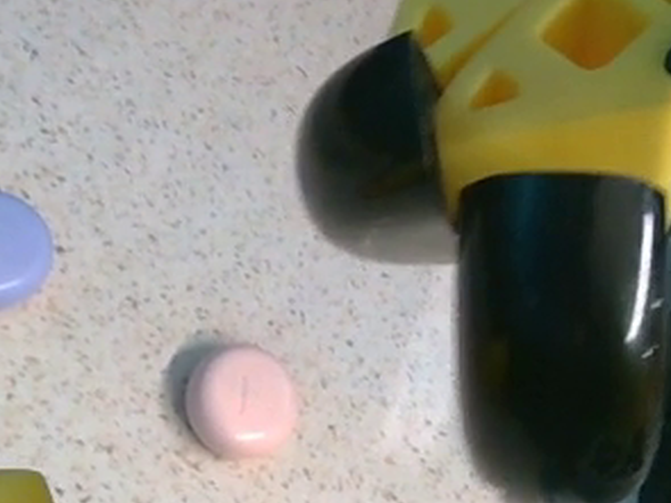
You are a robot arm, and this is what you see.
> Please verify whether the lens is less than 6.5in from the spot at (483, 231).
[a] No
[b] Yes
b
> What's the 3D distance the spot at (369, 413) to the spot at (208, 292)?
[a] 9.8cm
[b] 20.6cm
a
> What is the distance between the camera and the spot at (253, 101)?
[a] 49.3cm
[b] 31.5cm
a
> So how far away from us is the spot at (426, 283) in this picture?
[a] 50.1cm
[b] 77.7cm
a
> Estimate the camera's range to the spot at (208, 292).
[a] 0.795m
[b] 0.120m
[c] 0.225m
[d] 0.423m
d
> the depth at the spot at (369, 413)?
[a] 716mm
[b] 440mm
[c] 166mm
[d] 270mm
b
